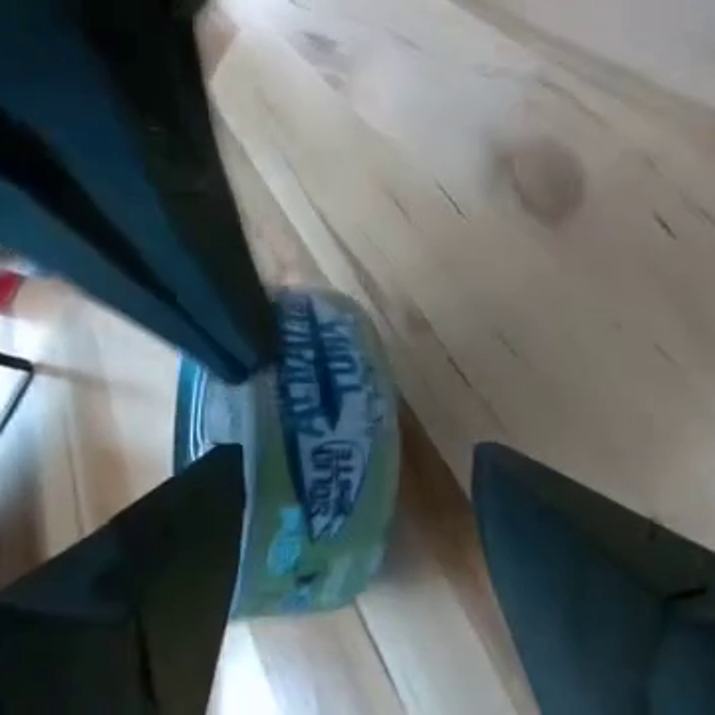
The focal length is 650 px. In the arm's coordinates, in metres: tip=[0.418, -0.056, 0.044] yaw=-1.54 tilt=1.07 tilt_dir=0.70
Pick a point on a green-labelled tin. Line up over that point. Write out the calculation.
Green-labelled tin: pixel (310, 416)
Where the gripper would land: (535, 513)
Gap right in the image ≈ -0.016 m
Gap up in the image ≈ 0.015 m
Image right, in the arm's axes = (cos(yaw), sin(yaw)) = (cos(-1.54), sin(-1.54)) = (0.031, -1.000)
Image up, in the arm's axes = (-sin(yaw), cos(yaw)) = (1.000, 0.031)
Move = gap right × image right + gap up × image up = -0.016 × (0.031, -1.000) + 0.015 × (1.000, 0.031) = (0.015, 0.016) m
New position = tip + move = (0.418, -0.056) + (0.015, 0.016) = (0.433, -0.040) m
Length of the move = √(0.015² + 0.016²) = 0.022 m
Lined up already (within 0.02 m)? 0.022 ≥ 0.02, so no
